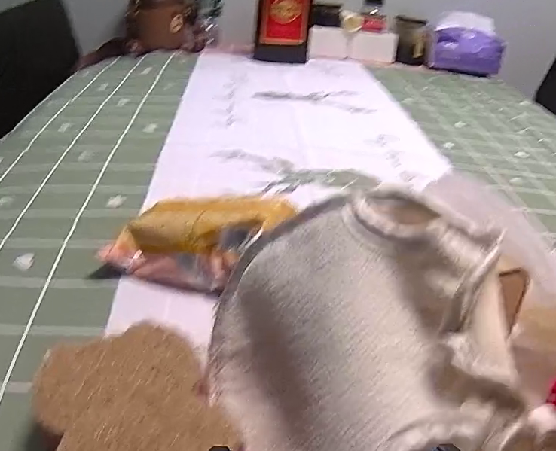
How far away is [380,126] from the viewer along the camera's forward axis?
679mm

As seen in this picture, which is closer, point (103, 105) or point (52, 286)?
point (52, 286)

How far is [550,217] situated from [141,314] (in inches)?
15.23

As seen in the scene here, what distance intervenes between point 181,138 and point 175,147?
1.08 inches

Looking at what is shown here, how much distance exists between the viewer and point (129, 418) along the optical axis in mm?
206

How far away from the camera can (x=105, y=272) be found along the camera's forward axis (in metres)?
0.360

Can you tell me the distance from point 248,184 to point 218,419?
30.6 cm

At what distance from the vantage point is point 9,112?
2.081 ft

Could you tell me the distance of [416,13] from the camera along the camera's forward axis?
3.610 ft

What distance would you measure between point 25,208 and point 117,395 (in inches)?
10.73

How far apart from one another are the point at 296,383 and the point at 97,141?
43.6cm

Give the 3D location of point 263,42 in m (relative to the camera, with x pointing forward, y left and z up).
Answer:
(0.949, 0.030, 0.322)

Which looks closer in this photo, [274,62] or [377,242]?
[377,242]

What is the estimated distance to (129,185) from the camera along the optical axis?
1.577 feet

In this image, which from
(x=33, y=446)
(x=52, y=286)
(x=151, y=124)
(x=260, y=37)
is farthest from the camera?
(x=260, y=37)

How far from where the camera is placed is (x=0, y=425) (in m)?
0.238

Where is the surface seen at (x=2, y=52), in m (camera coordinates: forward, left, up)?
(0.658, 0.363, 0.241)

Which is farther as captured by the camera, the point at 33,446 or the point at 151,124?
the point at 151,124

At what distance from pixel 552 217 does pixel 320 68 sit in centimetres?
55.3

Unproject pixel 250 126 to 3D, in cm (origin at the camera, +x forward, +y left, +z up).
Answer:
(63.5, 3.2, 11.3)

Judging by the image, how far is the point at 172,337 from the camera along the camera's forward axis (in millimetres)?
248

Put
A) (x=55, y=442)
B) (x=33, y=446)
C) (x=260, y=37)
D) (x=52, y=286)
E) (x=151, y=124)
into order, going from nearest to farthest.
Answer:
1. (x=55, y=442)
2. (x=33, y=446)
3. (x=52, y=286)
4. (x=151, y=124)
5. (x=260, y=37)

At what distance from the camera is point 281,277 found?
245 millimetres
